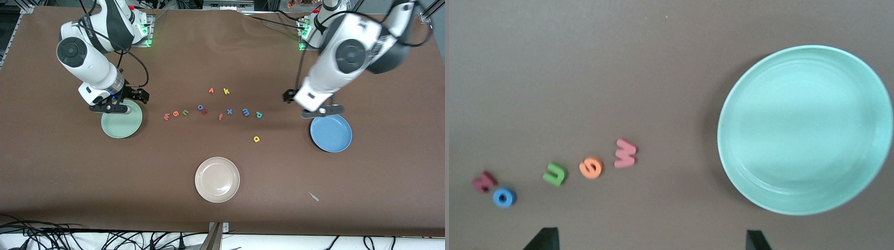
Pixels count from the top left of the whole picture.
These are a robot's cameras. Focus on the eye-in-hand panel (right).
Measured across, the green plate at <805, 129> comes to 7.9 inches.
